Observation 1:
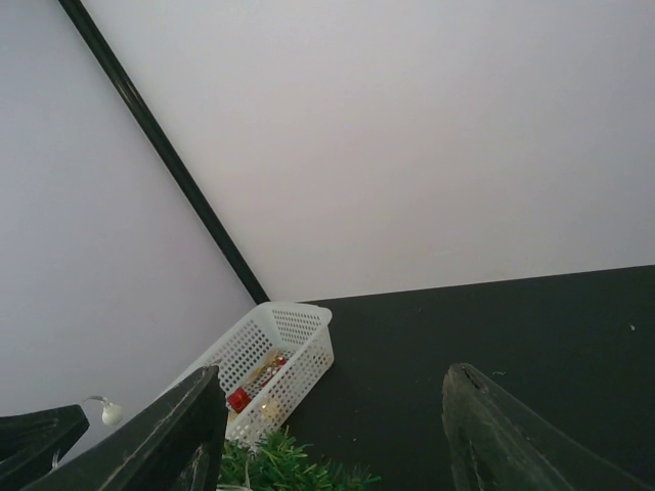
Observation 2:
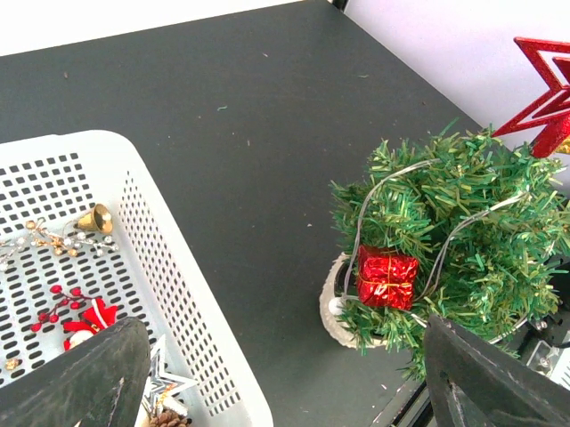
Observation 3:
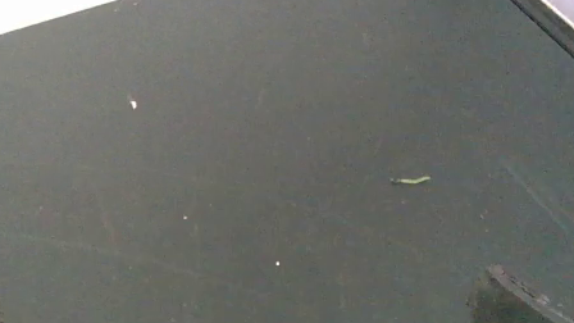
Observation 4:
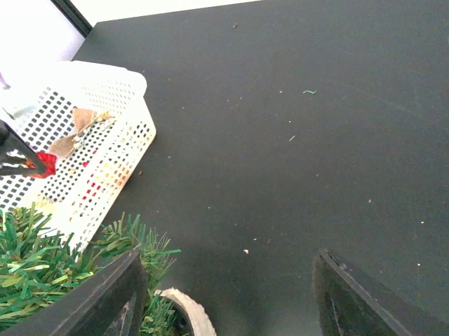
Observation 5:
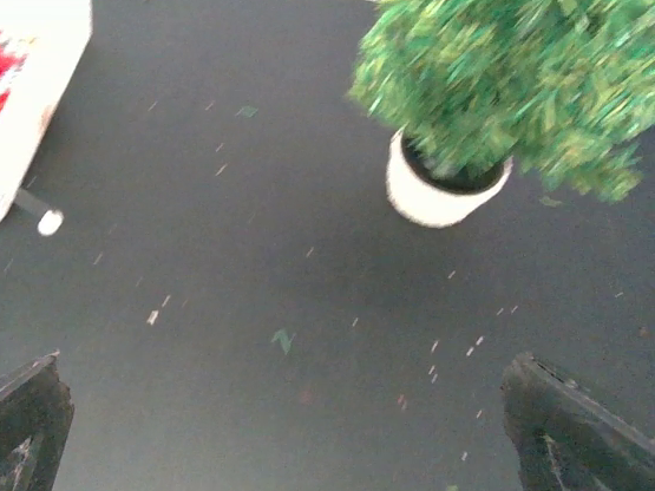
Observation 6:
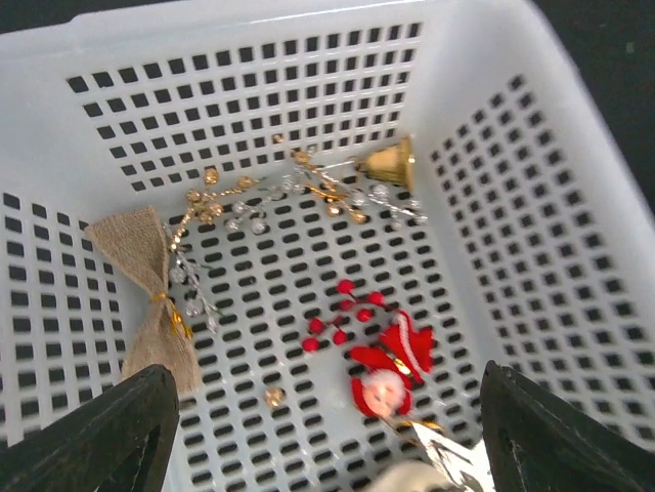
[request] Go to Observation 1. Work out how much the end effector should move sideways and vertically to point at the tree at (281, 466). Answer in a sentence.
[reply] In its own frame, the gripper should go toward the tree at (281, 466) by 1.5 inches left and 8.5 inches down.
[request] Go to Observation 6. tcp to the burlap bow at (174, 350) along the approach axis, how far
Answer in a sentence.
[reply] Looking down the gripper's axis, the fingertips are behind the burlap bow at (174, 350) by 3.7 inches.
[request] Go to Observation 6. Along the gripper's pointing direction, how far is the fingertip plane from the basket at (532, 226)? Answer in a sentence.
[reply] The forward distance from the fingertips along the gripper's pointing direction to the basket at (532, 226) is 4.6 inches.
